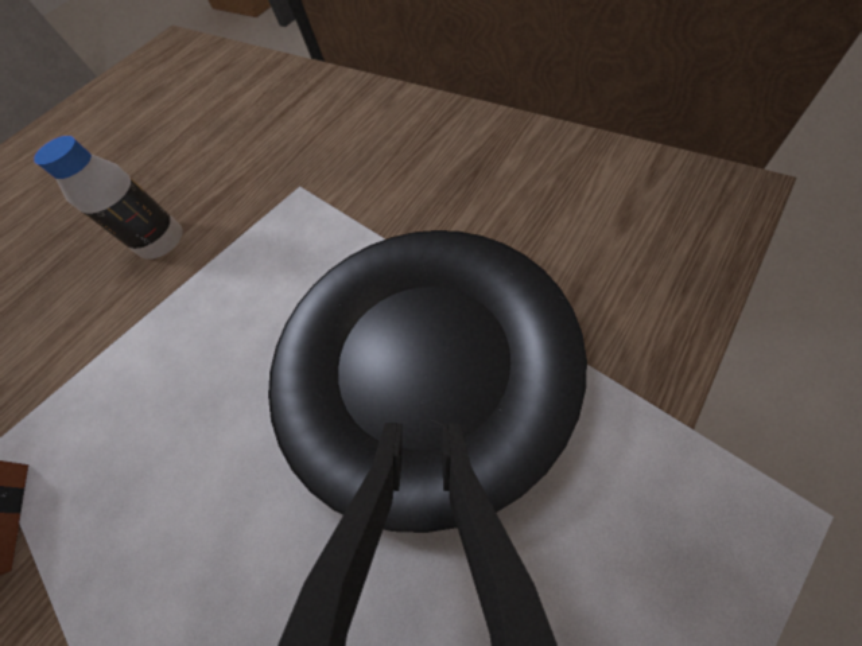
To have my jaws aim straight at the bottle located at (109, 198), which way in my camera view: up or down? up
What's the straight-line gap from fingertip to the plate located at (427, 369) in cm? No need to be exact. 8
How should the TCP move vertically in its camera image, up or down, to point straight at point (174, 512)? down
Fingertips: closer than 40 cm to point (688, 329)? Yes.
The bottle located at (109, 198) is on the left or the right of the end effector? left
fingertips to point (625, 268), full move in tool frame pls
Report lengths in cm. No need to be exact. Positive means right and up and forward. [+14, +5, +12]
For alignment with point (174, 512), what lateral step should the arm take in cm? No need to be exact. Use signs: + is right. -15
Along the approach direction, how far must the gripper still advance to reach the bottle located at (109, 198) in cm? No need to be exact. 17
